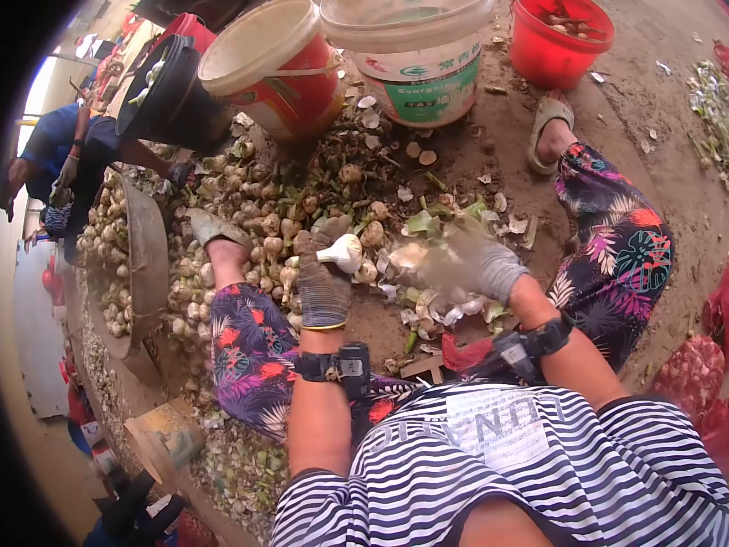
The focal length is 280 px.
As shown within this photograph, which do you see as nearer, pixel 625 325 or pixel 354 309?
pixel 625 325

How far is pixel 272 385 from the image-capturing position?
0.45 m

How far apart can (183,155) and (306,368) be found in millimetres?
1123

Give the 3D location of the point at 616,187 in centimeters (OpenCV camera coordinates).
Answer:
(35.3, -13.1, 26.7)

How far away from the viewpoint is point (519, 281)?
0.985 feet

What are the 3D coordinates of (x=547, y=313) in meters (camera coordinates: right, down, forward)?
(0.213, 0.047, 0.277)

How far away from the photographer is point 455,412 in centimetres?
27.3

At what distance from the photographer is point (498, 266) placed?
1.040ft

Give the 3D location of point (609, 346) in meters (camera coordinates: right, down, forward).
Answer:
(0.304, 0.093, 0.246)

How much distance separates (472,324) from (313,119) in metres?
0.66

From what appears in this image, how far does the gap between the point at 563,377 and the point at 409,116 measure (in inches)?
23.56

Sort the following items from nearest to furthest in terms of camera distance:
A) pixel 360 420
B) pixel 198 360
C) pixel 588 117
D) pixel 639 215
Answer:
pixel 639 215 → pixel 360 420 → pixel 588 117 → pixel 198 360

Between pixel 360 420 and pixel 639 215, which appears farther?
pixel 360 420

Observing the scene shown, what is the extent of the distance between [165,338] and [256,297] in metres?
0.86

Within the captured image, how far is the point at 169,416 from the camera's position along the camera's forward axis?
2.917ft

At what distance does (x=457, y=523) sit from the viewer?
123 mm

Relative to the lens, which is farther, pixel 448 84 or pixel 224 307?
pixel 224 307

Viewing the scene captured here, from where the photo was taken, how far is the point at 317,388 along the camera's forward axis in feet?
1.08

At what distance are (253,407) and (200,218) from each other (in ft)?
1.71

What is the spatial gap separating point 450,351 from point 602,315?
0.38m

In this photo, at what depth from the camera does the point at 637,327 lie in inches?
8.61

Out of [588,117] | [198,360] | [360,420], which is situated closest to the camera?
[360,420]

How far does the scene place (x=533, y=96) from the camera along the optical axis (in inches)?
21.30
